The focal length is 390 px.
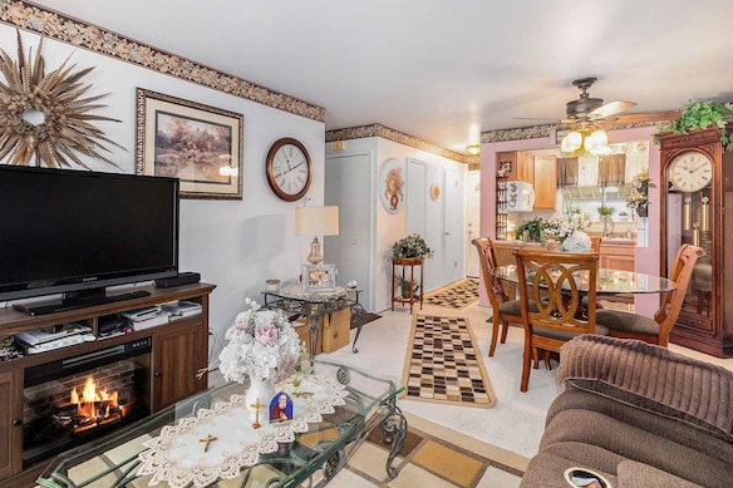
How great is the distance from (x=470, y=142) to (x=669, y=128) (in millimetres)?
2590

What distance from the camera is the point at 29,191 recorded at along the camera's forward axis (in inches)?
73.6

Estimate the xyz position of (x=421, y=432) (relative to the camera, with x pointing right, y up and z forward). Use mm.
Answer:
(319, -1108, 2316)

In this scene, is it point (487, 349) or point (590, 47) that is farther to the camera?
point (487, 349)

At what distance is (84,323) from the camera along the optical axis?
83.7 inches

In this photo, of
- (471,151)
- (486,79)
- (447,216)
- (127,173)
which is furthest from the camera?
(447,216)

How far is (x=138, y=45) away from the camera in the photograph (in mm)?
2560

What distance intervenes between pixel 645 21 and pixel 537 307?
194 cm

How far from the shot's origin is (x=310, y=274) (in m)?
3.39

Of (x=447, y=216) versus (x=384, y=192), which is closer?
(x=384, y=192)

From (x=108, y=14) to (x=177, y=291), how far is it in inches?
66.6

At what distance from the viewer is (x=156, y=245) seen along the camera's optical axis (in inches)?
95.7

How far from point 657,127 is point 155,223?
4729mm

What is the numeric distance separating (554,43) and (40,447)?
12.3ft

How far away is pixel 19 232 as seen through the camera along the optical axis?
1858 millimetres

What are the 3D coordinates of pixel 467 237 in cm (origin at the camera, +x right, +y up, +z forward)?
(203, 13, 788)

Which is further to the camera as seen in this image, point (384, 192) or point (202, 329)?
point (384, 192)

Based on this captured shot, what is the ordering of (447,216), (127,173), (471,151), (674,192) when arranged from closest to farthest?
(127,173)
(674,192)
(471,151)
(447,216)

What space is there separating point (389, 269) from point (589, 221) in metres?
3.36

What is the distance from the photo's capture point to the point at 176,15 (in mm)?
2214

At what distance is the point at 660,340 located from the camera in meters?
2.82

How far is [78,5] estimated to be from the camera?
2095mm

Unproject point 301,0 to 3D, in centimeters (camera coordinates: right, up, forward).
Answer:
(-35, 132, 205)
